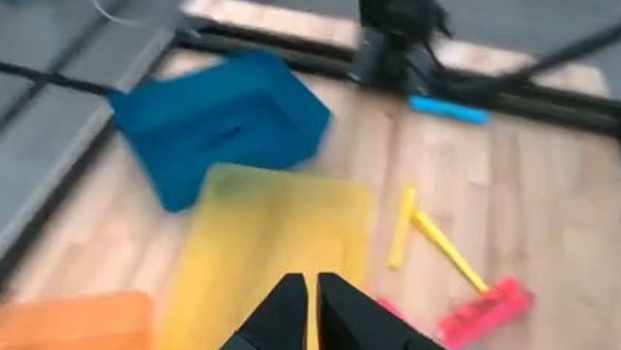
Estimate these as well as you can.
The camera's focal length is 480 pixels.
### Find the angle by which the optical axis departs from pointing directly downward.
Approx. 43°

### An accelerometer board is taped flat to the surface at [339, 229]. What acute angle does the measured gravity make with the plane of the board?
Approx. 89°

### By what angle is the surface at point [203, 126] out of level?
Approx. 0°

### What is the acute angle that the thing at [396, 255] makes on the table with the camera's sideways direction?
Approx. 75°

